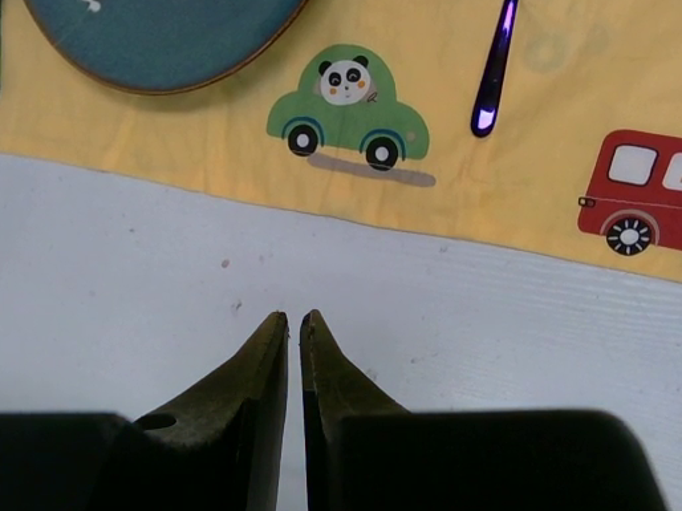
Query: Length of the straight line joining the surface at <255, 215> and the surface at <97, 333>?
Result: That's roughly 14.8 cm.
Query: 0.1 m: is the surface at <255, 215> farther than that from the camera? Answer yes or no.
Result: yes
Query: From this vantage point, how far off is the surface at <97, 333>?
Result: It's about 35.1 cm away.
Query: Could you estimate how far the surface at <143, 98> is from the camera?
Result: It's roughly 31.5 cm from the lens.
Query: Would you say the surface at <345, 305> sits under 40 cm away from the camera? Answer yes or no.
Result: yes
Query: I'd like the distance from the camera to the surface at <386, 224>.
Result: About 28.2 cm from the camera.
